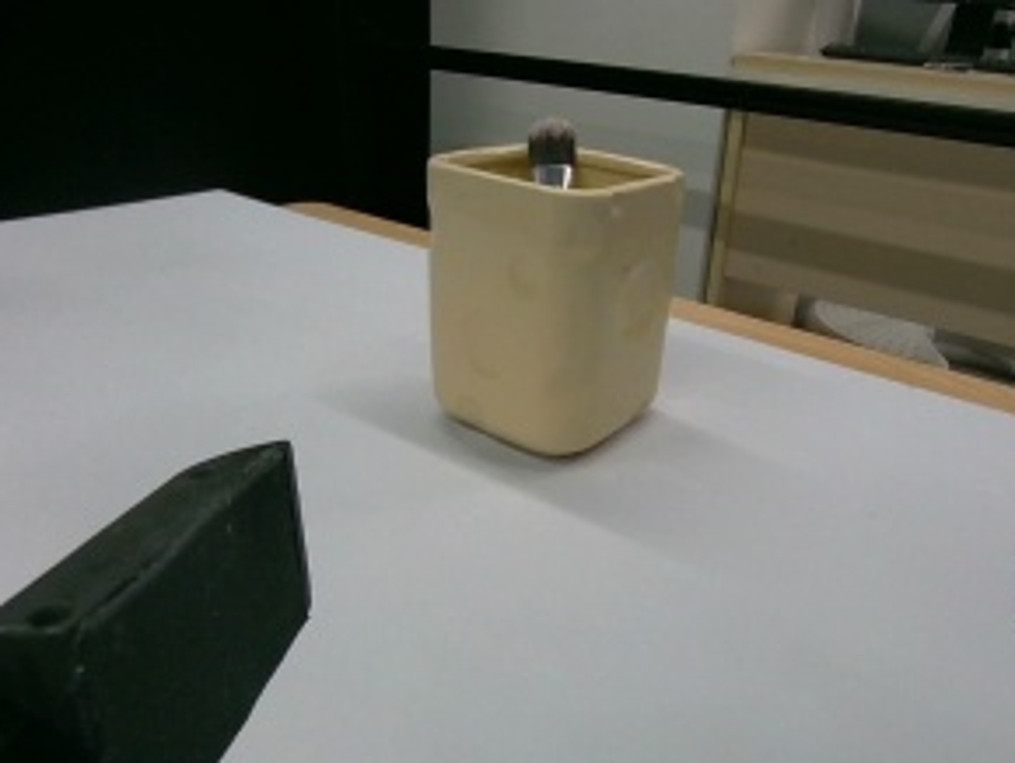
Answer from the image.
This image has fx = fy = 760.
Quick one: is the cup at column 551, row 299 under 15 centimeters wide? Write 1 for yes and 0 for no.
1
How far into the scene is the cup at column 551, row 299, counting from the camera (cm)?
27.0 centimeters.
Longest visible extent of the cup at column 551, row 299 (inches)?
5.8 inches.
